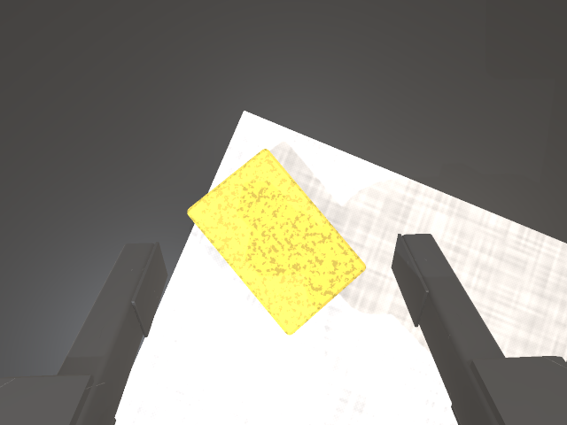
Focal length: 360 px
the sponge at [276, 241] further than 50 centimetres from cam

no

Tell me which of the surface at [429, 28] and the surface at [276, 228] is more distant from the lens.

the surface at [429, 28]

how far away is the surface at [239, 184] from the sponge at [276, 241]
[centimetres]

4.2 centimetres

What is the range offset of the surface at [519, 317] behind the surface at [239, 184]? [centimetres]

3.4 centimetres

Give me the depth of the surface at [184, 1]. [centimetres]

26.5 centimetres

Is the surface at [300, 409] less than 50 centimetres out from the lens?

yes

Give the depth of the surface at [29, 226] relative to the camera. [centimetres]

24.2 centimetres

